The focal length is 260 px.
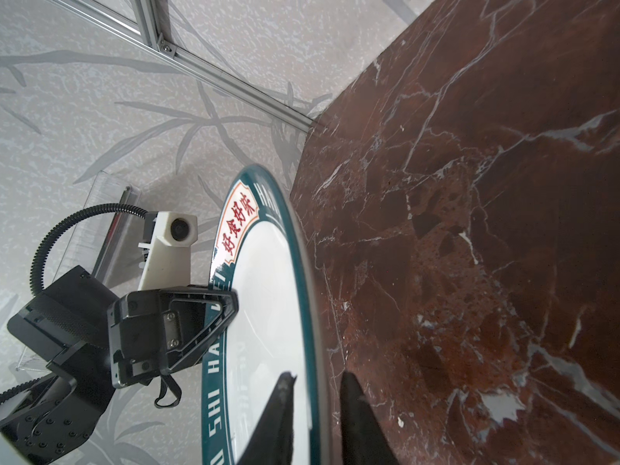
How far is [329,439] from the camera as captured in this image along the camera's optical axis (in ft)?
0.216

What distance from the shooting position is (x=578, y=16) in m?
0.164

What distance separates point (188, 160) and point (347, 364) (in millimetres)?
592

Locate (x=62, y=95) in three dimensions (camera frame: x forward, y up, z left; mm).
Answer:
(563, 274, 524)

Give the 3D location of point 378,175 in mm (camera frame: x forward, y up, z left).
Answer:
(320, 65, -83)

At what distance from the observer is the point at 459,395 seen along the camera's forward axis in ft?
0.533

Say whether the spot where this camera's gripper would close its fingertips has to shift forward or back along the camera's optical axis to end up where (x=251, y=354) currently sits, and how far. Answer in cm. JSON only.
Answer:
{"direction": "forward", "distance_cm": 8.6}

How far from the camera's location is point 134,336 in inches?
8.51

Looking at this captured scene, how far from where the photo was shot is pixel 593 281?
0.123 m

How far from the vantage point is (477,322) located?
16.5 cm

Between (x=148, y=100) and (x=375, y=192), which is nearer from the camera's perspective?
(x=375, y=192)

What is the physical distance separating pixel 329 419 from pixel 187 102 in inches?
29.28

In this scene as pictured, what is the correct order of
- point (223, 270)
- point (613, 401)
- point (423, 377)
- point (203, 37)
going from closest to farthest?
point (613, 401) < point (423, 377) < point (223, 270) < point (203, 37)

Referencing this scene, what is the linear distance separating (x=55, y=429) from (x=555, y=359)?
1.294ft

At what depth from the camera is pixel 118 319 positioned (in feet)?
0.713

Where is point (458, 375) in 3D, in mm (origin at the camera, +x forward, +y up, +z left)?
(166, -86, -96)

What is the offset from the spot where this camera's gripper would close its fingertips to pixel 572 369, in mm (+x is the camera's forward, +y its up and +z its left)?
(27, -9, -123)

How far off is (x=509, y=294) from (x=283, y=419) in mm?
151

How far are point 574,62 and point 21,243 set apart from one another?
852mm

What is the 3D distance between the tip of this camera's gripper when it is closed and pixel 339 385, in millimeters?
205

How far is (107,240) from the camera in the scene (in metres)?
0.500

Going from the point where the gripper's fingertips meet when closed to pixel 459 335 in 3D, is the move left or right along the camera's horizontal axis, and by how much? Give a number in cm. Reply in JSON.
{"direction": "right", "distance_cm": 10.0}

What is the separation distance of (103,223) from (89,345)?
32.2 cm

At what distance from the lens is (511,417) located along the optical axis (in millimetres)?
135

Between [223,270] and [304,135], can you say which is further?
[304,135]

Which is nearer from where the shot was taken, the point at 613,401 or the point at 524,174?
the point at 613,401

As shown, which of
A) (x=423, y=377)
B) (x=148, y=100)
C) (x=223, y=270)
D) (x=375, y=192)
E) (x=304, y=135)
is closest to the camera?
(x=423, y=377)
